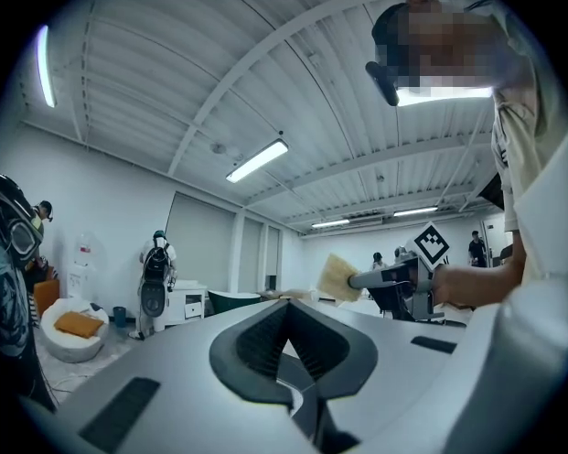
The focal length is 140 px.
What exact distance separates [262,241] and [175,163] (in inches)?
116.00

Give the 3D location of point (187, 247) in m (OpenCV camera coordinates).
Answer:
(-1.985, 0.416, 2.478)

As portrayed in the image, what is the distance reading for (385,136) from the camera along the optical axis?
4.739ft

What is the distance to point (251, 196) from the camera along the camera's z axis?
3372 millimetres

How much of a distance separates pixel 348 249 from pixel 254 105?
4785mm

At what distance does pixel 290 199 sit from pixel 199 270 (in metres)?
2.671

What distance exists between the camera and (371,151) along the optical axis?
1.745 m

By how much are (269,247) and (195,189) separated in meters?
2.715

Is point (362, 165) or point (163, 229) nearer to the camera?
point (362, 165)

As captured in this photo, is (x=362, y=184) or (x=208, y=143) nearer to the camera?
(x=208, y=143)

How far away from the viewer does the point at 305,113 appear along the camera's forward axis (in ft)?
4.403

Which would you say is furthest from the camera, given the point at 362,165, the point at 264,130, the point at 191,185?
the point at 191,185

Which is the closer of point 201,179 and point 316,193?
point 201,179

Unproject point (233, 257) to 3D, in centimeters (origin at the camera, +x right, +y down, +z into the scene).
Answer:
(-122.3, 74.4, 319.9)

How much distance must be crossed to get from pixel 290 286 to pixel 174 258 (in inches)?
152.28

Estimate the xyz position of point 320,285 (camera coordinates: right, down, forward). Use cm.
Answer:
(7.2, 11.5, 25.5)

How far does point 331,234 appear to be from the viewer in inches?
193.63

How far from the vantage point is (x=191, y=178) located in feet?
7.932

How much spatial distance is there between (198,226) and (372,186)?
3874mm

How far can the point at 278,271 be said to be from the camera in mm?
4465

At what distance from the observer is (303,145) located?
5.961 feet

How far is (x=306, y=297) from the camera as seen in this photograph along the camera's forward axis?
3.007m

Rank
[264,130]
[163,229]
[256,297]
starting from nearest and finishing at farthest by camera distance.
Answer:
[264,130] → [163,229] → [256,297]
